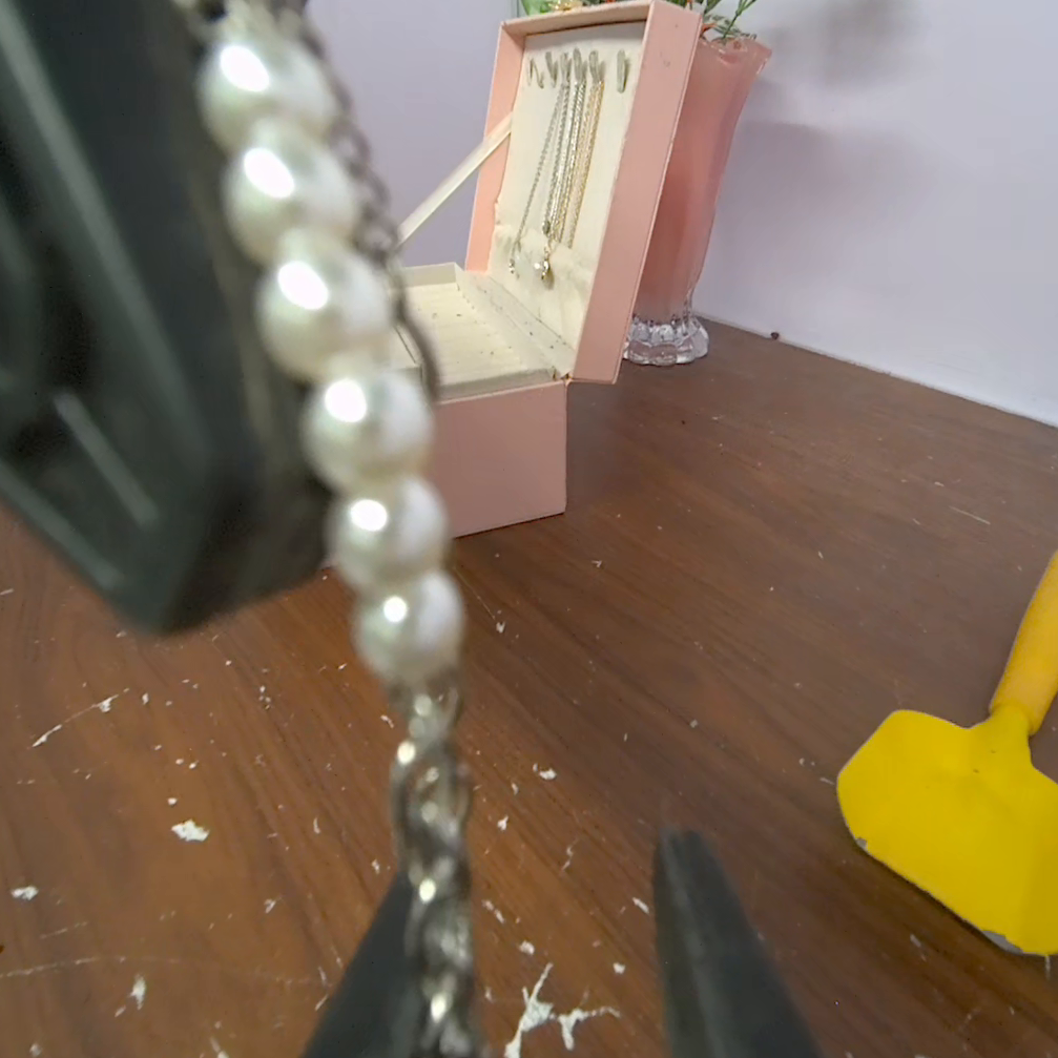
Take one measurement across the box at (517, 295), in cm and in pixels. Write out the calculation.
True size: about 30.0 cm
Opposite edges: (461, 534), (586, 7)
Size in pixels = sqrt((586 - 461)^2 + (534 - 7)^2) = 542 px
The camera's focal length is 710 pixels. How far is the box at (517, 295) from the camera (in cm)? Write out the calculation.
Depth = focal length * true size / size in pixels = 710 * 30.0 / 542 = 39.3 cm
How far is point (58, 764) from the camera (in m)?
0.281
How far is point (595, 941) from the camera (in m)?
0.221
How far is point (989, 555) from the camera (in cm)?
38.5
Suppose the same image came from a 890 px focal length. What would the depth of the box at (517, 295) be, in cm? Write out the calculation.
Depth = focal length * true size / size in pixels = 890 * 30.0 / 542 = 49.3 cm
